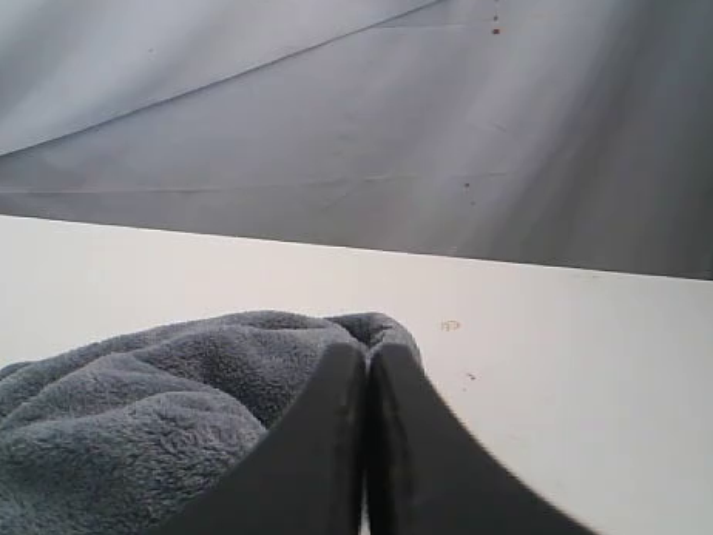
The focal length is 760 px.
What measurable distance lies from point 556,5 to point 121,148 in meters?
0.727

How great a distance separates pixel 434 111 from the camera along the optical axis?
1.220m

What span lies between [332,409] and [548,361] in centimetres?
48.9

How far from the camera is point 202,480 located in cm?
25.4

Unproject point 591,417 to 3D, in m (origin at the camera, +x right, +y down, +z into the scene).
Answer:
(0.153, 0.097, 0.502)

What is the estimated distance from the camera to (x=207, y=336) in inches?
15.79

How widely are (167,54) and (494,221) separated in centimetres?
60.0

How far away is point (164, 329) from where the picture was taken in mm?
447

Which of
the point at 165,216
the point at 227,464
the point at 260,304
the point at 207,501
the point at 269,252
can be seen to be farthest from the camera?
the point at 165,216

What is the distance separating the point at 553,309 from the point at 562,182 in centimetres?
68.0

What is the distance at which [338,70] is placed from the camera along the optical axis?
46.84 inches

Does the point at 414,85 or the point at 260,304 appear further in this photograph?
the point at 414,85

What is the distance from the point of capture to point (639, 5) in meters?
1.149

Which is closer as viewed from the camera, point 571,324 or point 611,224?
point 571,324

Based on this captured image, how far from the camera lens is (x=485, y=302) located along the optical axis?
0.639 m

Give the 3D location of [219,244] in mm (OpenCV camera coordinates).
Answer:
(-128, -22, 710)

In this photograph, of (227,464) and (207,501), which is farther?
(227,464)

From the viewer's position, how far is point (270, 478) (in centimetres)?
7.8

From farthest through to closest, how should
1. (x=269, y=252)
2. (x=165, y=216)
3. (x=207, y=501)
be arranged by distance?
(x=165, y=216)
(x=269, y=252)
(x=207, y=501)

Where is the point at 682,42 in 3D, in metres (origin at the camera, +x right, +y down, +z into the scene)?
(0.505, -0.349, 1.170)

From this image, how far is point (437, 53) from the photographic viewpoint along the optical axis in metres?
1.181

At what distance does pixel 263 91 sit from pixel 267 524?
1184mm

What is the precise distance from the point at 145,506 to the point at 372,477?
6.82 inches
